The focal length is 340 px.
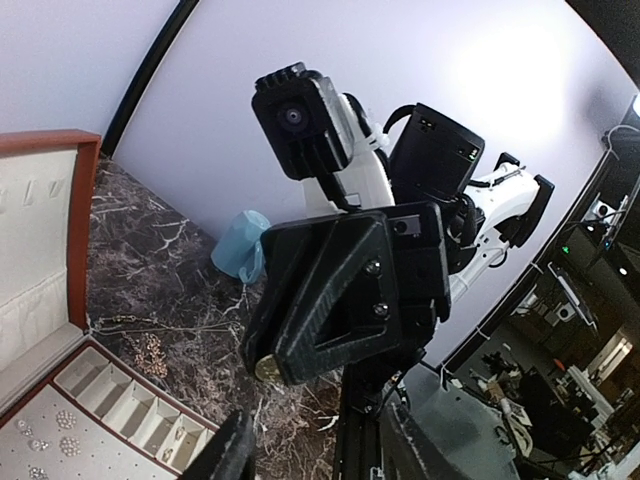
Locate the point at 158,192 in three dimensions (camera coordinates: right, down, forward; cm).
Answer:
(-37.0, -11.8, 76.9)

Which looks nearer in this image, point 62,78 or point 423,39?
point 62,78

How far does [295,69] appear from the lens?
139 millimetres

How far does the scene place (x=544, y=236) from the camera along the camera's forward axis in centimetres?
66.1

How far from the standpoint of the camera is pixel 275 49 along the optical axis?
2.150 ft

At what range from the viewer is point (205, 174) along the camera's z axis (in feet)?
2.44

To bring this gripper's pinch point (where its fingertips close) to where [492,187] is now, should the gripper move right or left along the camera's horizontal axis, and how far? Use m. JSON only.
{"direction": "right", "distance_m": 0.210}

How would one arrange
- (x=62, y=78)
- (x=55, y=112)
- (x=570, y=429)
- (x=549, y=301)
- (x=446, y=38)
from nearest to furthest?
(x=62, y=78) → (x=55, y=112) → (x=446, y=38) → (x=549, y=301) → (x=570, y=429)

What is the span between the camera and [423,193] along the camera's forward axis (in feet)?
0.74

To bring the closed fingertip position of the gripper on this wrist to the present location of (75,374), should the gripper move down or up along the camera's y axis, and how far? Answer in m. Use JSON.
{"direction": "down", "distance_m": 0.050}

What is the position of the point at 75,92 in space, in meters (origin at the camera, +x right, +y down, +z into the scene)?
(-0.479, -0.302, 0.537)

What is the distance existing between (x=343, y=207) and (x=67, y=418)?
0.24 metres

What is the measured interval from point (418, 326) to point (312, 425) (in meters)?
0.32

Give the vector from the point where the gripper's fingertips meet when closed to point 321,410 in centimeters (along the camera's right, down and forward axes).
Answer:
(1.2, 18.6, 35.5)

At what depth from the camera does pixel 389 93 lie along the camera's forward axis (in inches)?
25.39

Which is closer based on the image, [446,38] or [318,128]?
[318,128]

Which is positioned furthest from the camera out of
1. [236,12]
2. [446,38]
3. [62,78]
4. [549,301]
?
[549,301]

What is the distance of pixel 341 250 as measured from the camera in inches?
5.66

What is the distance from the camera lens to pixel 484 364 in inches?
136.88

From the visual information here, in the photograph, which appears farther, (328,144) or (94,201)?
(94,201)

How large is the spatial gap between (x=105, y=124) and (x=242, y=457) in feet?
2.81

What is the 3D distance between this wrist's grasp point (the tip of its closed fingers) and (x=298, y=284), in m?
0.06

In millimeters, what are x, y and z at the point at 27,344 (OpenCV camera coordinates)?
(-220, 80, 194)

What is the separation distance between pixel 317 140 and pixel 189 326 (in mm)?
365

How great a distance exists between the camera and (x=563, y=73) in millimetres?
562

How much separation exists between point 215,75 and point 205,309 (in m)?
0.52

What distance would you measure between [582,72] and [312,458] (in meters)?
0.92
